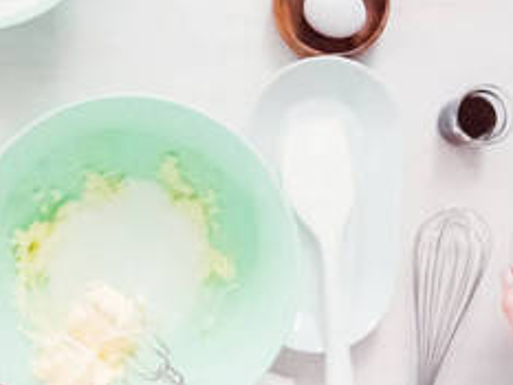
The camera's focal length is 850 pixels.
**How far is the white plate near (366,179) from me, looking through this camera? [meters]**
0.731 m

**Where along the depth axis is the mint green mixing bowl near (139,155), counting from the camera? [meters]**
0.681 m

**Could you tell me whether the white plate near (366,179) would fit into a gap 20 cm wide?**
yes

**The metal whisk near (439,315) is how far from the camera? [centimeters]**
75.9 cm

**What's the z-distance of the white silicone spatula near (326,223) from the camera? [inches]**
27.7 in

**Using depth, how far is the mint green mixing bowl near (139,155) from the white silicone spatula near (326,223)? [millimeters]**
166 mm

